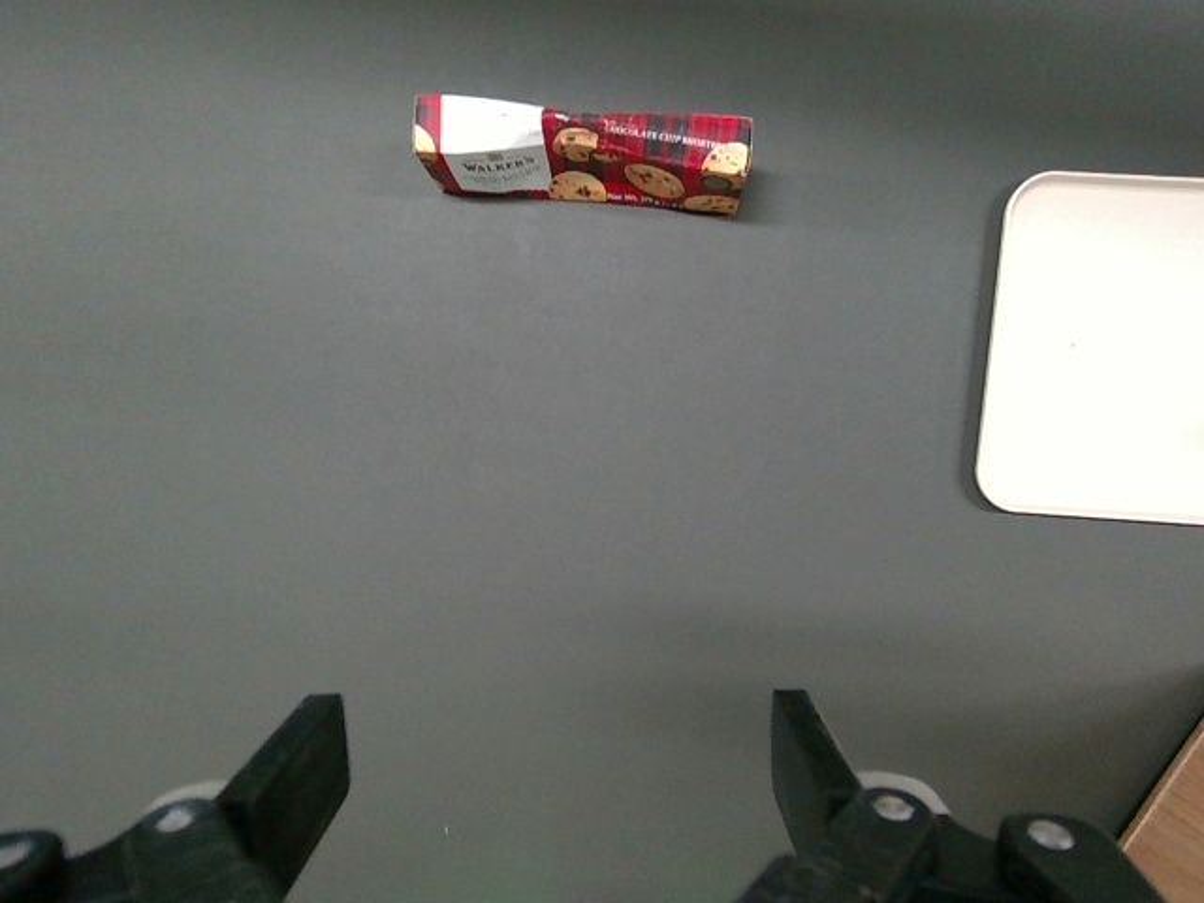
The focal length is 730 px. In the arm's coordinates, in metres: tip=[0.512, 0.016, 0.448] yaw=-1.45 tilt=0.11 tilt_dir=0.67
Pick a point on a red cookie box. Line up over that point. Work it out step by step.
Red cookie box: at (482, 145)
Where the gripper would land: (619, 484)
Error right in the image ≈ -0.089 m
Error up in the image ≈ 0.244 m
Image right, in the arm's axes = (cos(yaw), sin(yaw)) = (cos(-1.45), sin(-1.45)) = (0.121, -0.993)
Image up, in the arm's axes = (-sin(yaw), cos(yaw)) = (0.993, 0.121)
Move = error right × image right + error up × image up = -0.089 × (0.121, -0.993) + 0.244 × (0.993, 0.121) = (0.232, 0.118) m
New position = tip + move = (0.512, 0.016) + (0.232, 0.118) = (0.744, 0.134) m
Distance to move = √(0.232² + 0.118²) = 0.260 m
Lined up before moving (within 0.02 m)? 0.260 ≥ 0.02, so no
